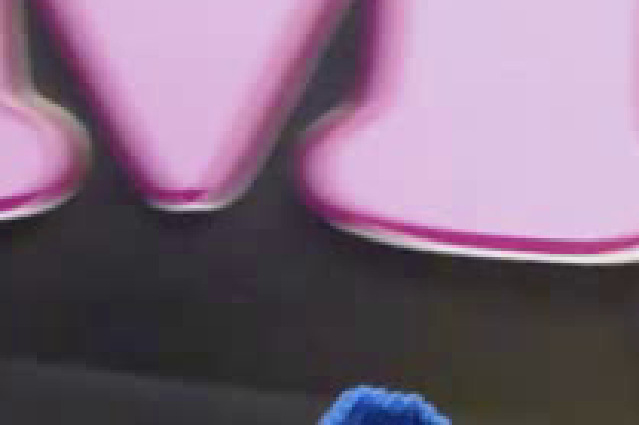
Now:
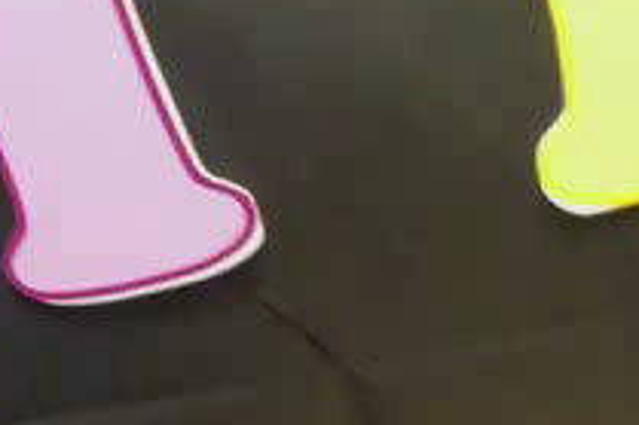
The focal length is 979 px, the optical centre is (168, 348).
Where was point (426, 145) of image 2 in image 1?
out of view
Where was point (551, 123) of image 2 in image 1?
out of view
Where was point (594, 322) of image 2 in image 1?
out of view
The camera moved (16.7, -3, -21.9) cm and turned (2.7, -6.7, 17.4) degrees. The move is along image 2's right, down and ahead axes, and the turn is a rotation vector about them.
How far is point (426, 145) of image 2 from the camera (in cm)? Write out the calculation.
Same point in image 1: out of view, so can't triangulate
Depth ≈ 52.0 cm
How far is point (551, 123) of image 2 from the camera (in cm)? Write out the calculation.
Same point in image 1: out of view, so can't triangulate
Depth ≈ 50.6 cm
